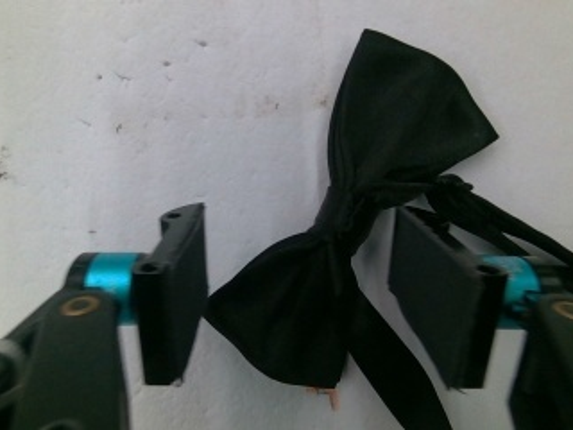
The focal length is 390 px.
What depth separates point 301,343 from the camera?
4.38 inches

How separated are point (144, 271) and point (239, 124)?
0.07 m

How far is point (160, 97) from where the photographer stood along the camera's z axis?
0.13 metres

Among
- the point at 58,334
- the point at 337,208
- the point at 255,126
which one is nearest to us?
the point at 58,334

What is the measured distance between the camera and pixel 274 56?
12.8 cm

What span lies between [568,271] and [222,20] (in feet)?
0.43

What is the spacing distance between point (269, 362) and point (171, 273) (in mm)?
53

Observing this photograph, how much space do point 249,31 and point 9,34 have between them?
0.09 m

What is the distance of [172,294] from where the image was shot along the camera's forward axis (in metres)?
0.07

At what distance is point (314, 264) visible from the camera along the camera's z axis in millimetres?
109

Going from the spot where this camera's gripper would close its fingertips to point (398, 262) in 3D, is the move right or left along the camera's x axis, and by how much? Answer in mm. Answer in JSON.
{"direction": "right", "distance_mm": 25}

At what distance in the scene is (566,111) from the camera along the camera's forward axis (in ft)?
0.39

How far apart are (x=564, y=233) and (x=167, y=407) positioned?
136 millimetres

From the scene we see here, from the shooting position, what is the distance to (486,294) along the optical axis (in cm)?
6.5

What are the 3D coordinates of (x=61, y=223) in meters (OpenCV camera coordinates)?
(-0.081, 0.003, 0.134)

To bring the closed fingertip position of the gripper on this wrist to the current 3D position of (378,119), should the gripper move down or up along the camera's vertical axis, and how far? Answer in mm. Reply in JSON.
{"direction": "up", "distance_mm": 34}

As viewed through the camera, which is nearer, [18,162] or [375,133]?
[375,133]

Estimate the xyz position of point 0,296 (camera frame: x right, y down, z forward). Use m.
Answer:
(-0.105, 0.030, 0.135)

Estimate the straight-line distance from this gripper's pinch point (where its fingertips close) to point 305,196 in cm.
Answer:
1.9

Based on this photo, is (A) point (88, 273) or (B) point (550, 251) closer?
(A) point (88, 273)

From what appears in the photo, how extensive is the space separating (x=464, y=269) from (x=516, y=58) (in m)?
0.09

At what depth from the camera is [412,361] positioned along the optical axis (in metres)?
0.11

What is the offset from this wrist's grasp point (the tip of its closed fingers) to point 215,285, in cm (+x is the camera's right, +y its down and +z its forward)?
(-2.6, 1.6, 1.4)

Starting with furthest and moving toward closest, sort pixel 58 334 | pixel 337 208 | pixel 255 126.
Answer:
pixel 255 126 → pixel 337 208 → pixel 58 334

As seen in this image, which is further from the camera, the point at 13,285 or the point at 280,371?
the point at 13,285

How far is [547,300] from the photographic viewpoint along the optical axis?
6.3 cm

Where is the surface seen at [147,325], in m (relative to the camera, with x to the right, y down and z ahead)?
(-0.027, 0.021, 0.073)
